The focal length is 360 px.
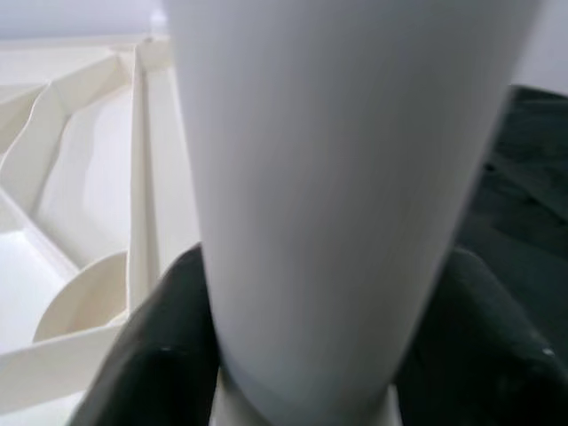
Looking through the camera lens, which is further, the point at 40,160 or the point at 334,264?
the point at 40,160

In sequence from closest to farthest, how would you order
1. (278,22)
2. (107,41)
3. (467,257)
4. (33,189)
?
(278,22) → (467,257) → (33,189) → (107,41)

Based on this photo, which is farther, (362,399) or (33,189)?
(33,189)

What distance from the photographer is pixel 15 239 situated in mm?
190

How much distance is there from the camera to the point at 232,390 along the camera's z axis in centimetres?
6.4

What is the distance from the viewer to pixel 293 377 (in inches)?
2.25

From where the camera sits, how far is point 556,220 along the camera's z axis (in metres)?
0.209

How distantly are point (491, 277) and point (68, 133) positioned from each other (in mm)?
330

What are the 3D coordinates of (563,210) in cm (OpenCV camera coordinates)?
(16.4, 0.2, 21.0)

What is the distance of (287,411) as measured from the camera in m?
0.060

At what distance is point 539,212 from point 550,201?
0.012 meters

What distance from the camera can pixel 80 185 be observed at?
237 mm

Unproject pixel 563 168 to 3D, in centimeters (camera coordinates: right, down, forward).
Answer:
(18.8, -2.6, 24.2)

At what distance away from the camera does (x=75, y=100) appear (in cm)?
34.3

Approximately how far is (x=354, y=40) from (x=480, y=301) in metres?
0.049

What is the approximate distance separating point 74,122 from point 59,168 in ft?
0.269

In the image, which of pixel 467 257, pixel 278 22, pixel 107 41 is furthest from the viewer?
pixel 107 41

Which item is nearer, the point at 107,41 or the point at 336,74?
the point at 336,74

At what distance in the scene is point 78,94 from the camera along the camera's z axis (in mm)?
348

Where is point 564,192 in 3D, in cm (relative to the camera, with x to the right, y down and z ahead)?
(17.6, -0.9, 22.4)

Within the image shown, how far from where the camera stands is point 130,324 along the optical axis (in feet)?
0.199

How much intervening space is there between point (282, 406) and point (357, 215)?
0.112 ft
